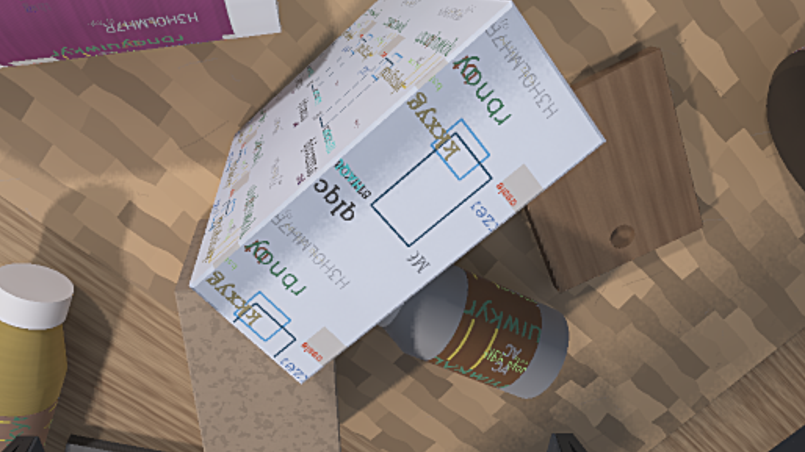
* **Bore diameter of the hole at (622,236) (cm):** 1.2
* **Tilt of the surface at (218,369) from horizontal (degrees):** 0
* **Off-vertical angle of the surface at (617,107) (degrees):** 90
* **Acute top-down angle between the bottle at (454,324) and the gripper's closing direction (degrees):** 26
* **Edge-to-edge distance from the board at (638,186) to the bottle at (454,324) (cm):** 0.8
